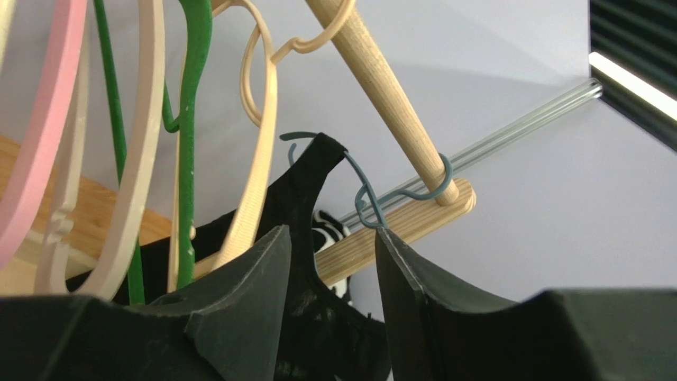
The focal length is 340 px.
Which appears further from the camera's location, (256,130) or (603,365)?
(256,130)

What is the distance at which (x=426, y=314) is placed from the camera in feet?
0.20

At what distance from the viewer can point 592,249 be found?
61.2 cm

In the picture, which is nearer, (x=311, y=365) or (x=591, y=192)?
(x=311, y=365)

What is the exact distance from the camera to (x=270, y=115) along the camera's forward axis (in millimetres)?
206

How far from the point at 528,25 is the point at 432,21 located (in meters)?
0.19

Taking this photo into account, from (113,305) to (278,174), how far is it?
71.9 centimetres

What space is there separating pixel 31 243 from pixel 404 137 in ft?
1.74

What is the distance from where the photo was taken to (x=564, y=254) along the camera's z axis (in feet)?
2.06

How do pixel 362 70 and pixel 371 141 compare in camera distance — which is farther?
pixel 371 141

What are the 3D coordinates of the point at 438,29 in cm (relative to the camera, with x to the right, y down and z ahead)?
(17.9, -27.3, 57.9)

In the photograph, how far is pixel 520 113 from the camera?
0.76 m

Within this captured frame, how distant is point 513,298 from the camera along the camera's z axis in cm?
63.5

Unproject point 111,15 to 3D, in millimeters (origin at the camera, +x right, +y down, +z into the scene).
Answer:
(-307, -240, 465)

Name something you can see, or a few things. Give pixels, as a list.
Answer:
- hanger hook (362, 190)

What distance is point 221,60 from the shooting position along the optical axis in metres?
0.54

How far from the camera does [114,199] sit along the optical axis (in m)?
0.67

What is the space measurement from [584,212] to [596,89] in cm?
27.3
